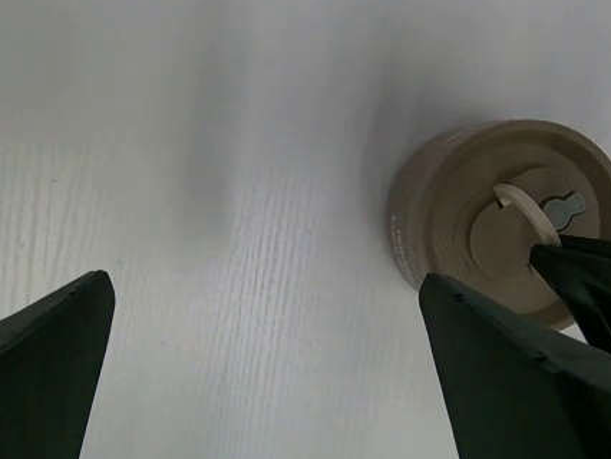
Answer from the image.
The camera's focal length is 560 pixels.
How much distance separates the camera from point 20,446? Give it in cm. Roughly 9.5 cm.
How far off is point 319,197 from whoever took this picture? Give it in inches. Close to 13.2 in.
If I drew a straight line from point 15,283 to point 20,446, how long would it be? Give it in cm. They're about 23.2 cm apart.
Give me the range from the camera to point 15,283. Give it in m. Maybe 0.299 m.
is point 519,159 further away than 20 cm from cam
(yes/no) yes
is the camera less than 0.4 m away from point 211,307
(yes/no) yes
